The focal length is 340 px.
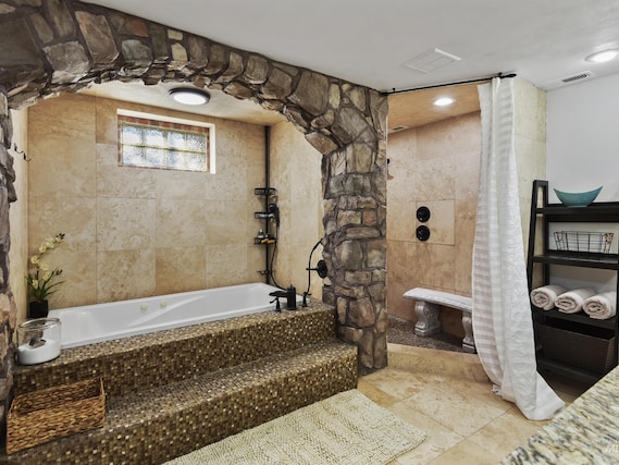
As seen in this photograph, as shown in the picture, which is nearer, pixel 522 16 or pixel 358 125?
pixel 522 16

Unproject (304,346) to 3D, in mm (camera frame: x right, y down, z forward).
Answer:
(-47, 902, 2704)

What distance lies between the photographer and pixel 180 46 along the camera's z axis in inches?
75.3

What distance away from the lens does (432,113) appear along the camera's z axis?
3576mm

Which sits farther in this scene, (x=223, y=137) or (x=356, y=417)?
(x=223, y=137)

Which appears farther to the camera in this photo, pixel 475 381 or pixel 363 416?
pixel 475 381

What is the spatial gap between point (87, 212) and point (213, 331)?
1896mm

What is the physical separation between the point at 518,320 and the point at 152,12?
2.93m

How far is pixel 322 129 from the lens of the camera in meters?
2.68

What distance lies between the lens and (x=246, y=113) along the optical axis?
376 cm

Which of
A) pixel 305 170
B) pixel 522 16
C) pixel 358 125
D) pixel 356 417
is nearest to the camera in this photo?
pixel 522 16

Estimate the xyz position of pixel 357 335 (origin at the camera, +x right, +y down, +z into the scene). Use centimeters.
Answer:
(38, 83, 278)

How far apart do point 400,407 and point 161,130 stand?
137 inches

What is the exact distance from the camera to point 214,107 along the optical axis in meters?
3.52

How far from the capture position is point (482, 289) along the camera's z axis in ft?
8.65

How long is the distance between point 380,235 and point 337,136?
884mm

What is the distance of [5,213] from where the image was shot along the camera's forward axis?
5.06 feet

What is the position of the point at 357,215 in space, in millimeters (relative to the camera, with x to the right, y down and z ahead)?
(381, -140, 2774)

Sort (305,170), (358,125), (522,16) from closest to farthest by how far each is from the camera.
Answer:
(522,16) < (358,125) < (305,170)

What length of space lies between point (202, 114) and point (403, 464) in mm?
3622

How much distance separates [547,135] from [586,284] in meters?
1.22

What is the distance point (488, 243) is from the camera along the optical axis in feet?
8.37

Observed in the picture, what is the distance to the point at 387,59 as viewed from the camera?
230 centimetres
